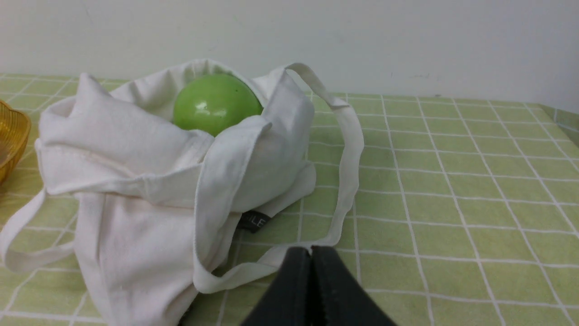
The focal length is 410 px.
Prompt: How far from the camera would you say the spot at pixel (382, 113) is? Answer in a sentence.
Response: The estimated depth of the spot at pixel (382, 113) from the camera is 54.0 centimeters.

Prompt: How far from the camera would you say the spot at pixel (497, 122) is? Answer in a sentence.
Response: The estimated depth of the spot at pixel (497, 122) from the camera is 54.3 centimeters.

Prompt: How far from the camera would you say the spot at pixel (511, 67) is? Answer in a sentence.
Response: The estimated depth of the spot at pixel (511, 67) from the camera is 55.8 centimeters.

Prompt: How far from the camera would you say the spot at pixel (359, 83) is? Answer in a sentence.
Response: The estimated depth of the spot at pixel (359, 83) from the camera is 58.2 centimeters.

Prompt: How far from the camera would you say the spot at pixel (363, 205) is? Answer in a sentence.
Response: The estimated depth of the spot at pixel (363, 205) from the camera is 39.2 centimeters.

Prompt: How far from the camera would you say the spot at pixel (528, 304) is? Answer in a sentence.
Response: The estimated depth of the spot at pixel (528, 304) from the camera is 31.3 centimeters.

